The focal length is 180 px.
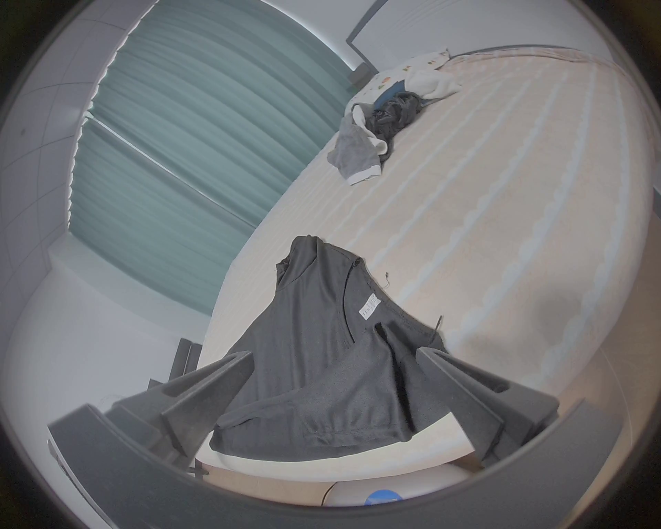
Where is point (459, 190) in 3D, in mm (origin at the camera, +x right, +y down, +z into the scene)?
(180, -103, 204)

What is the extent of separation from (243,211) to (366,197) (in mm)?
1558

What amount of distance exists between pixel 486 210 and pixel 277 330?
0.411 m

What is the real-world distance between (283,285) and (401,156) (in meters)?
0.418

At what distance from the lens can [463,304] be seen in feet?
0.480

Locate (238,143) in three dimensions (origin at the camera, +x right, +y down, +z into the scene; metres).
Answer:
(-0.769, -1.011, 1.219)

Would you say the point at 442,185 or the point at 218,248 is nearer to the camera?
the point at 442,185

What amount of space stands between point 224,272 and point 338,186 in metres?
1.959

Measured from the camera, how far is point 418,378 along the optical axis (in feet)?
0.456

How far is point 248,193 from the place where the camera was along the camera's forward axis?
1.490 m

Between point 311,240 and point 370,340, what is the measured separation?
28.5cm

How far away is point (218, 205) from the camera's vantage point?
1.473 metres

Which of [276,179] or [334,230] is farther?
[276,179]

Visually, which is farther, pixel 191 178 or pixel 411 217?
pixel 191 178

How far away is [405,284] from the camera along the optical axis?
0.208 meters

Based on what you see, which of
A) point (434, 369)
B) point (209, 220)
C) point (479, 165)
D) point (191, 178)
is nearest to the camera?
point (434, 369)

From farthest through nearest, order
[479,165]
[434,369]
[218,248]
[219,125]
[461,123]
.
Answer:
[218,248] → [219,125] → [461,123] → [479,165] → [434,369]

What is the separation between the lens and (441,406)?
111 mm

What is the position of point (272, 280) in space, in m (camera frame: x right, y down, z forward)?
(-0.173, 0.050, 0.523)

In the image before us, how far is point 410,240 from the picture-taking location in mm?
233

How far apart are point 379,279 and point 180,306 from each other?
284.3cm

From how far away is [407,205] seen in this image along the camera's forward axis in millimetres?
267

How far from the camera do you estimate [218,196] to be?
4.679 feet
